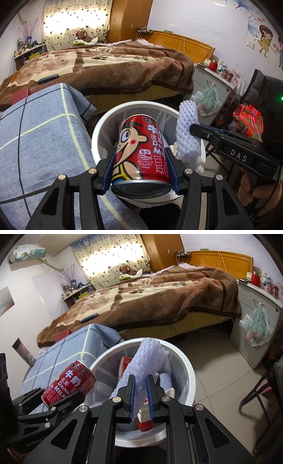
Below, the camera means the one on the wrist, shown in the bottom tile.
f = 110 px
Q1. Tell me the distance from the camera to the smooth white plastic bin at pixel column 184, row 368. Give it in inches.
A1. 8 in

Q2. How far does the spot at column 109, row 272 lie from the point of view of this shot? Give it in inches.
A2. 77 in

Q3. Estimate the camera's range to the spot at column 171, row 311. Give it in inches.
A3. 22 in

